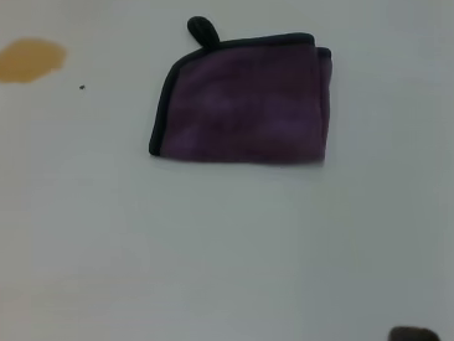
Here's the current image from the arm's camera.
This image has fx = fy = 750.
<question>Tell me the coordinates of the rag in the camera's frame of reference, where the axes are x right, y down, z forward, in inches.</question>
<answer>[-0.6, -2.2, 22.6]</answer>
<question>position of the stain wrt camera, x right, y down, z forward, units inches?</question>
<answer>[-7.5, -3.6, 24.0]</answer>
